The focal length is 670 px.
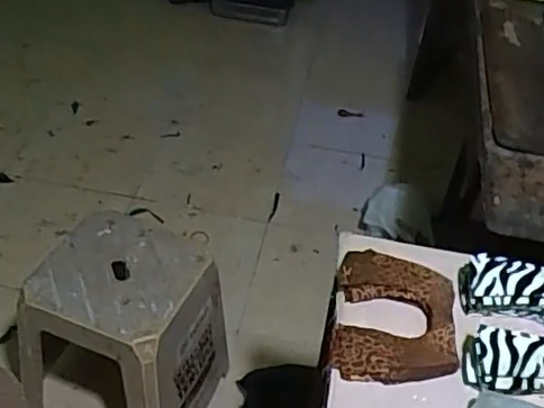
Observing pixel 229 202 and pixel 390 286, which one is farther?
pixel 229 202

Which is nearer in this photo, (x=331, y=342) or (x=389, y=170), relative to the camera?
(x=331, y=342)

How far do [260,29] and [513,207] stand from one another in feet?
6.574

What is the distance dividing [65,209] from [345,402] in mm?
1363

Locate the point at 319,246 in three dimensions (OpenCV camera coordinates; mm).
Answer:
(128, 115, 1801)

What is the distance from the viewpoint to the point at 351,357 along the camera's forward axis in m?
0.694

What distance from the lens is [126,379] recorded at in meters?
1.125

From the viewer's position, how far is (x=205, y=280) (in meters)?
1.241

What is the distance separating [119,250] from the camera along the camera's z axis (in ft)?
4.143

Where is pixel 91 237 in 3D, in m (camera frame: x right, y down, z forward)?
(-0.341, 0.064, 1.268)

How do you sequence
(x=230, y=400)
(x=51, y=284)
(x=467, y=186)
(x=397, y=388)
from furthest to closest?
(x=467, y=186), (x=230, y=400), (x=51, y=284), (x=397, y=388)

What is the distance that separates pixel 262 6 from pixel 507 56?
172.7 cm

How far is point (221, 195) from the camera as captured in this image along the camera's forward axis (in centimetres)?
196.5

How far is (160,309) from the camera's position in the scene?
112.3cm

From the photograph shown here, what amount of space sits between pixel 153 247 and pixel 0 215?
73.9 centimetres

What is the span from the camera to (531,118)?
101.8 centimetres

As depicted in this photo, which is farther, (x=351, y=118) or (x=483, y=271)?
(x=351, y=118)

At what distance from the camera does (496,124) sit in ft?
3.400

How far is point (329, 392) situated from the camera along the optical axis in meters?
0.666

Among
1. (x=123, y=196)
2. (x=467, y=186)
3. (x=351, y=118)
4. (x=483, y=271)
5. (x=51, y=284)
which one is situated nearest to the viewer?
(x=483, y=271)

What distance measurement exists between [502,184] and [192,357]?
0.653 m

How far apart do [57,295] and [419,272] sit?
2.172 feet

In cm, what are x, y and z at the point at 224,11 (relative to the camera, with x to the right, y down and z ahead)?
(-19.1, -76.8, 272.4)
